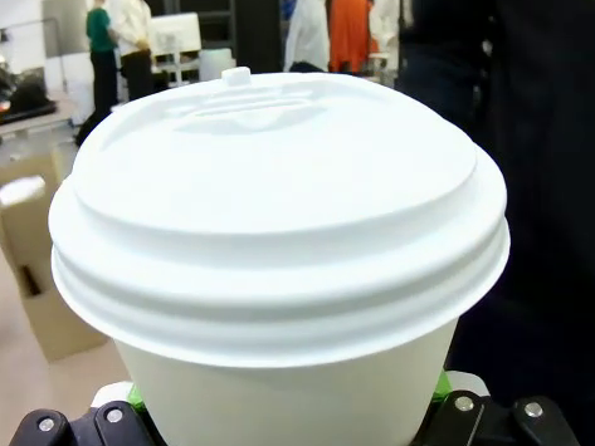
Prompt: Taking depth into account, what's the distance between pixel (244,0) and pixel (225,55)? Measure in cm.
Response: 230.2 centimeters

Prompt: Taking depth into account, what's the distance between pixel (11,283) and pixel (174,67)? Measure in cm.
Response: 467.4 centimeters

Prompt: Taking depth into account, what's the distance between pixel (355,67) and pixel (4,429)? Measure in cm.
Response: 422.9 centimeters

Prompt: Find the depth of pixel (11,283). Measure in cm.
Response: 63.3 centimeters

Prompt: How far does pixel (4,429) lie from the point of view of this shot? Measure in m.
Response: 0.380 meters

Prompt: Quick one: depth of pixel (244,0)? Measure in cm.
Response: 627.1 centimeters

